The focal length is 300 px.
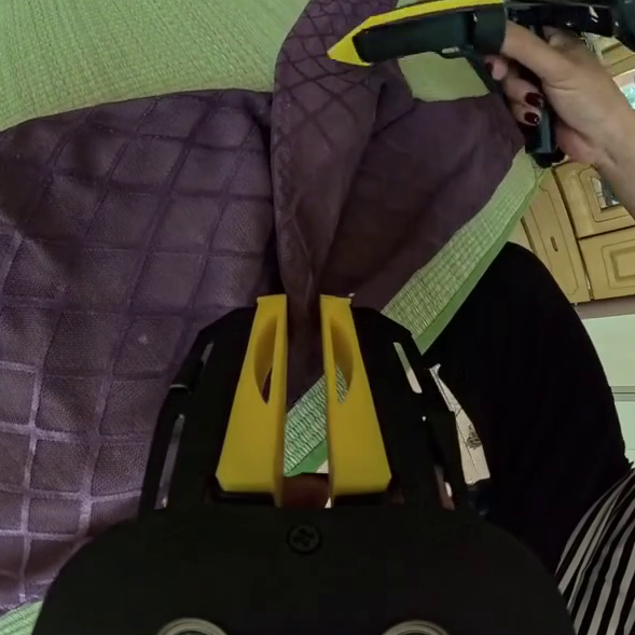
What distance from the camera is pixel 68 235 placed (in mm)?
116

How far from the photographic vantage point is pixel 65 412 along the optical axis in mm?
112

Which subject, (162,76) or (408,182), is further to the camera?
(408,182)

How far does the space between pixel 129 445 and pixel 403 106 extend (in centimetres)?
36.0

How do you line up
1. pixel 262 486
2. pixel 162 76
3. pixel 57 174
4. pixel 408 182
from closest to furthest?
pixel 262 486 < pixel 57 174 < pixel 162 76 < pixel 408 182

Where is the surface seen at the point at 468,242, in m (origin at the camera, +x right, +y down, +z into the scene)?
(0.153, -0.076, 0.280)

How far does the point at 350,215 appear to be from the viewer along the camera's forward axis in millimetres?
206

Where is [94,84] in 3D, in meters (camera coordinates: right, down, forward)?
(-0.153, -0.160, 0.135)

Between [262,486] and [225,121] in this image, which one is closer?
[262,486]

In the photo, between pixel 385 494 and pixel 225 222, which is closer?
pixel 385 494

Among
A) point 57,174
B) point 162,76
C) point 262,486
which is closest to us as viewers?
point 262,486

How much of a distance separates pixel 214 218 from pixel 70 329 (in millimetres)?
93

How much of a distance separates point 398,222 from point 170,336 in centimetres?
18.2

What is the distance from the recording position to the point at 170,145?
145 millimetres

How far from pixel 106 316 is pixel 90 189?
2.71 inches

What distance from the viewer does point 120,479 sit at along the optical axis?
0.403 feet

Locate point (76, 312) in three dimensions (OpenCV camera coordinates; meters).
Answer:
(-0.115, -0.002, 0.117)

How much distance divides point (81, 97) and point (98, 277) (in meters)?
0.138

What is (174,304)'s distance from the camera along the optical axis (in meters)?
0.141

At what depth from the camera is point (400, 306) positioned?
0.222 m

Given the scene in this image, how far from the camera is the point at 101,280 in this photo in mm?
124

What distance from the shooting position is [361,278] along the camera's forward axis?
206 mm

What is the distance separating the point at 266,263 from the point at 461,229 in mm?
213
